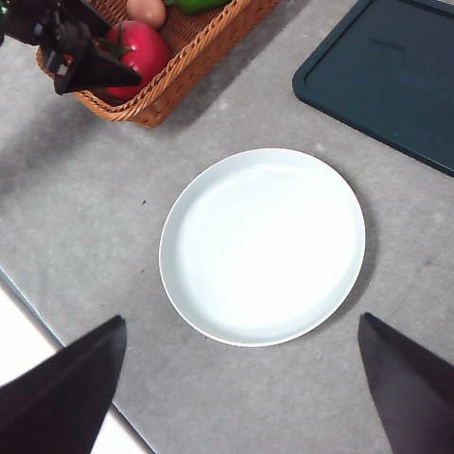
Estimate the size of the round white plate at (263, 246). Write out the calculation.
True span ≈ 18.4 cm
Edges: (187, 322), (336, 173)
Apparent span = √((336 - 187)² + (322 - 173)²) = 211 px
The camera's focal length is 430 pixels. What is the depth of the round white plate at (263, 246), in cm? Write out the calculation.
Depth = focal length × true span / apparent span = 430 × 18.4 / 211 = 37.5 cm
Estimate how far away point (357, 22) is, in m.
0.457
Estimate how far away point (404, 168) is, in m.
0.380
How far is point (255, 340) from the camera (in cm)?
34.7
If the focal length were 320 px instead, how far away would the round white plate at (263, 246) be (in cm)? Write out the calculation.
Depth = focal length × true span / apparent span = 320 × 18.4 / 211 = 27.9 cm
